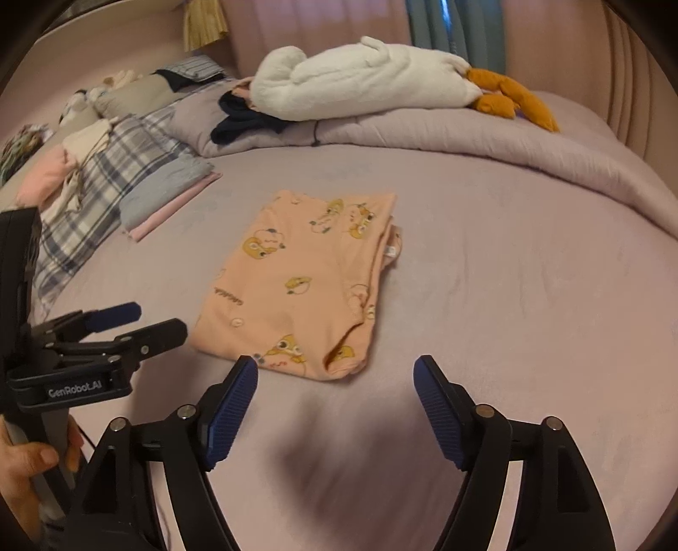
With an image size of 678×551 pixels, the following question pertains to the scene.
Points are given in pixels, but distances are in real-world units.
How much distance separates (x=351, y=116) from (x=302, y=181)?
8.61 inches

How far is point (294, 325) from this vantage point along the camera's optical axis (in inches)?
8.00

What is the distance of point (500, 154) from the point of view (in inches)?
14.73

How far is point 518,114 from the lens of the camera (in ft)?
1.45

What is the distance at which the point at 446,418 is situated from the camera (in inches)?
3.03

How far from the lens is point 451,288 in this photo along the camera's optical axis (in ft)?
0.78

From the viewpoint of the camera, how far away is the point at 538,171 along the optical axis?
1.174 ft

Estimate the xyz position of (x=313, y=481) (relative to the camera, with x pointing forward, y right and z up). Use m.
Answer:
(0.147, -0.018, -0.131)

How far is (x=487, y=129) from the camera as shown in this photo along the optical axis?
364 millimetres

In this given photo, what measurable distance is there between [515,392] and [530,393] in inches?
0.57

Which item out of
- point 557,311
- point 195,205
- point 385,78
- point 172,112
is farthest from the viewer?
point 172,112

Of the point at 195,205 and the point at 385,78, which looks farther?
the point at 195,205

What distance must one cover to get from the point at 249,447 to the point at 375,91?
0.60 m

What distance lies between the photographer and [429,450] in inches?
5.94

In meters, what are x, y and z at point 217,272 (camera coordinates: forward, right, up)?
(0.312, -0.157, 0.026)

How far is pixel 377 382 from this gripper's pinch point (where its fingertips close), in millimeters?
74

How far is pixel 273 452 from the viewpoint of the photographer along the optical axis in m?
0.17

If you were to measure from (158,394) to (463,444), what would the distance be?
10.67 inches

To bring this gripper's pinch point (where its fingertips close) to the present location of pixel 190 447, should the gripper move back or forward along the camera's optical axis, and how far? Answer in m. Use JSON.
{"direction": "back", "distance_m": 0.072}

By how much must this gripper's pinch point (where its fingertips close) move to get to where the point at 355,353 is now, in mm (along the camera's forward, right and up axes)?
(54, 10, -6)

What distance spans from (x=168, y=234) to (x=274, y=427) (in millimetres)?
430

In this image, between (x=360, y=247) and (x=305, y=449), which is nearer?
(x=305, y=449)

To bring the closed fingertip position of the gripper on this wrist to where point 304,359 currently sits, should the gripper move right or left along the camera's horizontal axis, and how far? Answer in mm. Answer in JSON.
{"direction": "left", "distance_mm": 29}

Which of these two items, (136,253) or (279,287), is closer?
(279,287)

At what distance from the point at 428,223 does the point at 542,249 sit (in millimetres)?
155

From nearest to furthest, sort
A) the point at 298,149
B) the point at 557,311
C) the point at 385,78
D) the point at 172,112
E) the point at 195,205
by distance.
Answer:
the point at 557,311, the point at 385,78, the point at 195,205, the point at 298,149, the point at 172,112

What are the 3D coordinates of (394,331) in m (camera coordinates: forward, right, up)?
(0.217, 0.046, -0.033)
